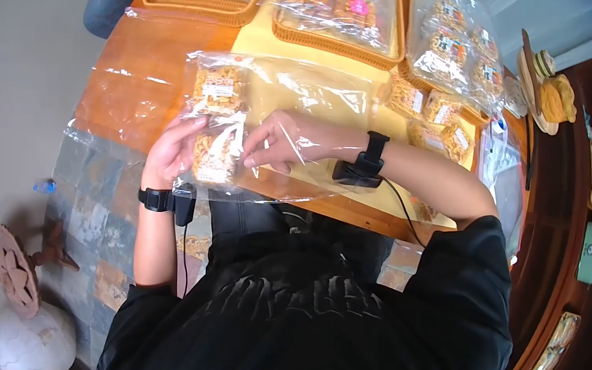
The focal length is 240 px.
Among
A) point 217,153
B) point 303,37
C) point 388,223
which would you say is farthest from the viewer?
point 388,223

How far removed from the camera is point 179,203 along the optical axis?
1.141ft

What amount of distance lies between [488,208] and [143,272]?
0.565 meters

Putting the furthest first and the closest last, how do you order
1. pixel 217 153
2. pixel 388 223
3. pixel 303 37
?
1. pixel 388 223
2. pixel 303 37
3. pixel 217 153

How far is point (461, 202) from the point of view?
27.3cm

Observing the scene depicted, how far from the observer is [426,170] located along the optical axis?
0.283 m

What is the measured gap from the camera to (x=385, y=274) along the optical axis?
3.850 feet

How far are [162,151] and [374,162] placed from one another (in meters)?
0.289

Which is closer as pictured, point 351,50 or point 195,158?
point 195,158

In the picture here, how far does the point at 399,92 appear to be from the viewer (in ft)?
1.277

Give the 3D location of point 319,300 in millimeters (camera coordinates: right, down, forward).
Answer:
(33, 147, 283)

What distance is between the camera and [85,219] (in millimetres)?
972

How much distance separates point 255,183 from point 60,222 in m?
1.434

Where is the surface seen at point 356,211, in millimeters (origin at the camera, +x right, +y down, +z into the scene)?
(107, 46, 413)

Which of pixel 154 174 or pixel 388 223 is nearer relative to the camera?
pixel 154 174

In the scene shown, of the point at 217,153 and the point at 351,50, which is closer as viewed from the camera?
the point at 217,153

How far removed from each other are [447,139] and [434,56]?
167mm

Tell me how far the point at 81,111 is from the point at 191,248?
85.3 cm

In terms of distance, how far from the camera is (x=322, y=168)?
0.364m

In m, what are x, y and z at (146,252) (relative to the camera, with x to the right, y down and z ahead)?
(-0.250, 0.115, 0.339)

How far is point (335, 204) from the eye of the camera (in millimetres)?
408

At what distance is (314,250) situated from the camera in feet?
1.590

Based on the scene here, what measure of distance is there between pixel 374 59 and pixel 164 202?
17.13 inches
